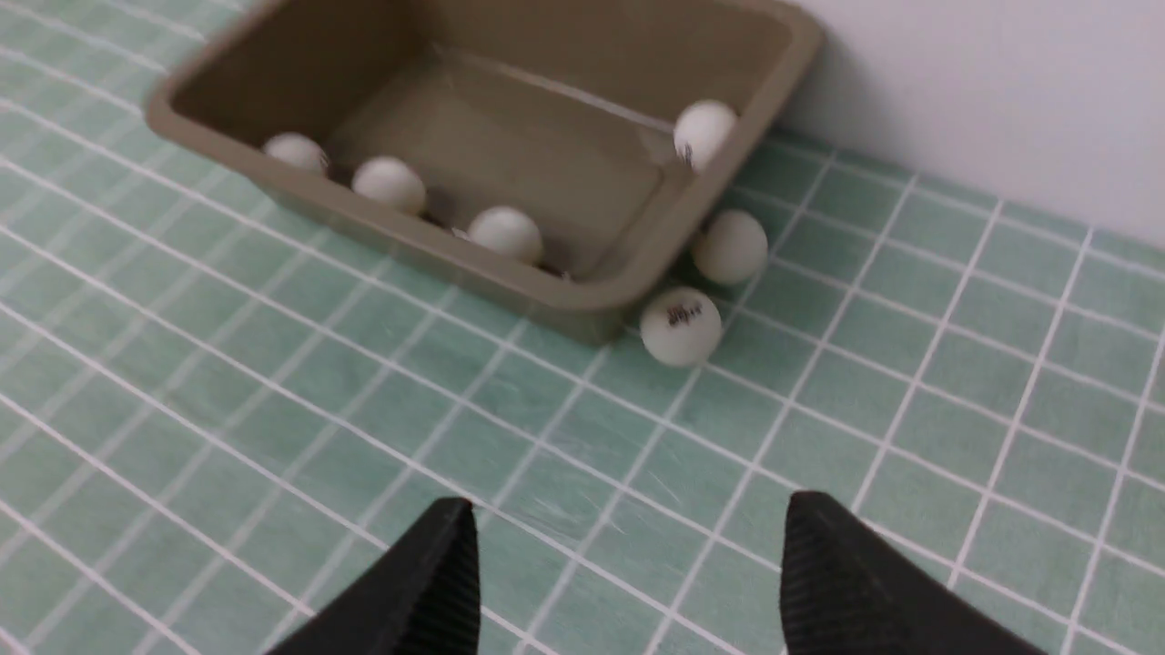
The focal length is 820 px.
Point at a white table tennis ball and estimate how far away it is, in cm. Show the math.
Location: (681, 315)
Opposite edges: (645, 346), (717, 310)
Span in pixels = √((717 - 645)² + (346 - 310)²) = 80 px
Real span ≈ 3.0 cm
Depth = focal length · real span / span in pixels = 820 · 3.0 / 80 = 30.8 cm
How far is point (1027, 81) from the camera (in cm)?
32.6
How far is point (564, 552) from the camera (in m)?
0.284
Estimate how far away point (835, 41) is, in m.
0.350
